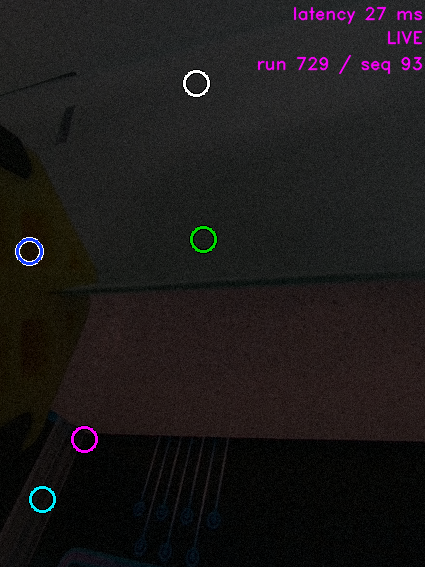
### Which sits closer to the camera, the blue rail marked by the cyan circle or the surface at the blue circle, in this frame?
surface at the blue circle

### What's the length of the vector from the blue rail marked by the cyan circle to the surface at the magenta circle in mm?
96

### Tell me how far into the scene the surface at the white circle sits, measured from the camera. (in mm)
163

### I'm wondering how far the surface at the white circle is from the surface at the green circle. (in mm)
71

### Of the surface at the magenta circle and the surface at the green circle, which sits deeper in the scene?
surface at the magenta circle

